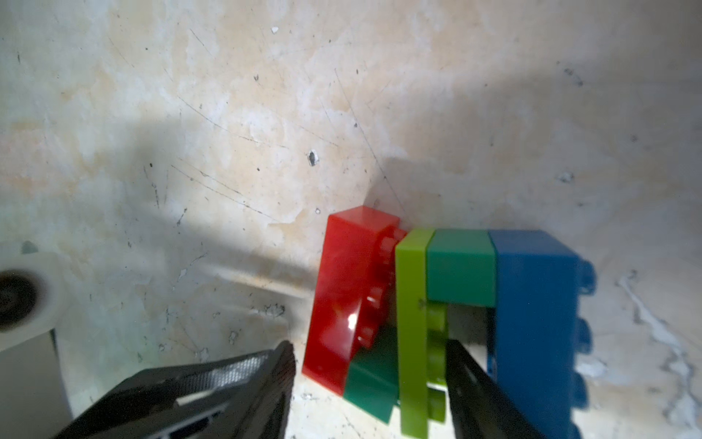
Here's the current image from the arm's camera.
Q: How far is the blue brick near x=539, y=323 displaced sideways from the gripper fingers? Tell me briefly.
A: 4.6 cm to the right, roughly.
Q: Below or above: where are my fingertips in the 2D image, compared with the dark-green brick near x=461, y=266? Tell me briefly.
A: In the 2D image, the fingertips are below the dark-green brick near x=461, y=266.
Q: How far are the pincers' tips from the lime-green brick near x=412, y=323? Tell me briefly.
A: It measures 2.8 cm.
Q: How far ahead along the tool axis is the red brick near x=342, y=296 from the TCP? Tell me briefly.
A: Roughly 0.7 cm ahead of the tips.
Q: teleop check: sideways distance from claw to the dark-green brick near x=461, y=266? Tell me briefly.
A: Best guess: 2.9 cm to the right.
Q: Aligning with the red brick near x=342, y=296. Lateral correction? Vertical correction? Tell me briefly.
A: You'd go 0.8 cm to the left and 2.1 cm up.
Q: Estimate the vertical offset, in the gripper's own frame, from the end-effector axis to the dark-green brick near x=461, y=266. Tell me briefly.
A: You need 4.2 cm up.
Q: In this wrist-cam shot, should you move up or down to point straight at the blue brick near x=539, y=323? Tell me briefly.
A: Up, as the camera sees it.
